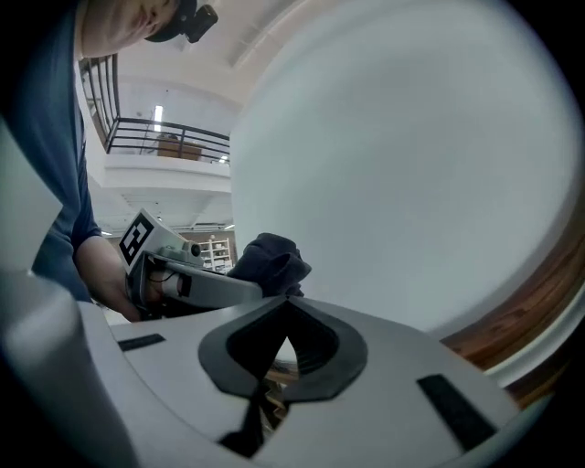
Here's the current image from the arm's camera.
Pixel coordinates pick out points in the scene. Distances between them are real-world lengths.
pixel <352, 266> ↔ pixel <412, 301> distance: 13.4 cm
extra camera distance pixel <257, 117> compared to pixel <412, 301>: 27.4 cm
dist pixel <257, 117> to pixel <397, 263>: 66.9 cm
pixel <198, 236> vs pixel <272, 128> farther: pixel <198, 236>
